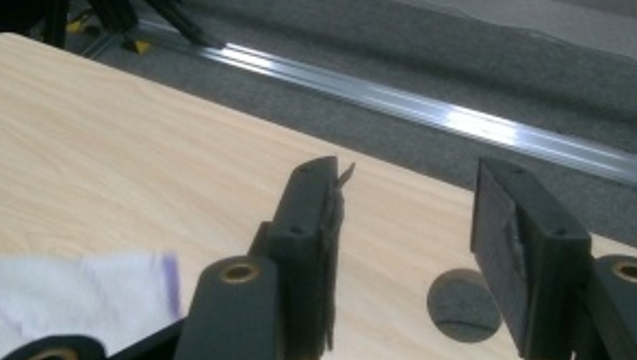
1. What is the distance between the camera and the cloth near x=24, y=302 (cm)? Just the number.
34.2
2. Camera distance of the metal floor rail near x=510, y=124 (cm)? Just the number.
112.9
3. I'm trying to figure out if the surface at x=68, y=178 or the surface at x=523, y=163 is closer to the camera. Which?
surface at x=68, y=178
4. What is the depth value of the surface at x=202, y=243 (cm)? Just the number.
35.1
